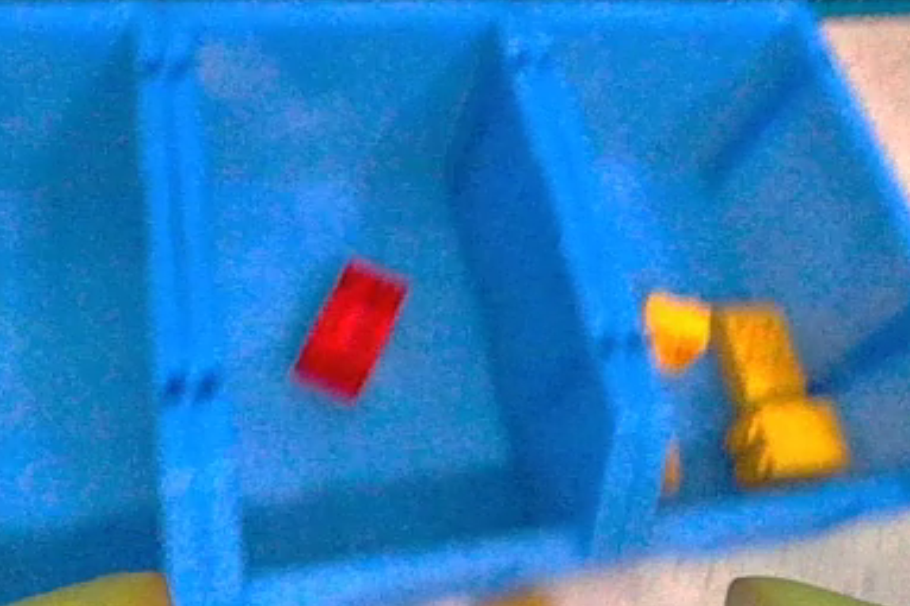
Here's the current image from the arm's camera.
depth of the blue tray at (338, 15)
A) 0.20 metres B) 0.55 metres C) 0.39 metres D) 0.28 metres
C
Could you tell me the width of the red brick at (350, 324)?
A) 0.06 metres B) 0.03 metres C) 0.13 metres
B
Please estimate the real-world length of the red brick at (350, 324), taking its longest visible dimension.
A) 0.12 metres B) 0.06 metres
B
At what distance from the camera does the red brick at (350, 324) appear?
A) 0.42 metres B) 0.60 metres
A
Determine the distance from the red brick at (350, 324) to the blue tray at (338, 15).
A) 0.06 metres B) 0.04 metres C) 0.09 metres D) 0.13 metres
D
